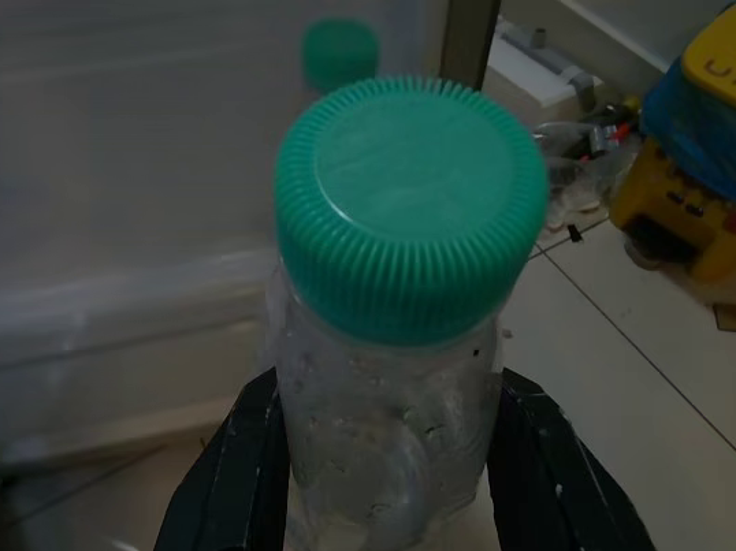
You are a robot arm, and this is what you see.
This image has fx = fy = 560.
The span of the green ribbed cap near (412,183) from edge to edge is 3.2 centimetres.
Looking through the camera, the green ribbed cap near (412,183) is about 6.7 centimetres away.
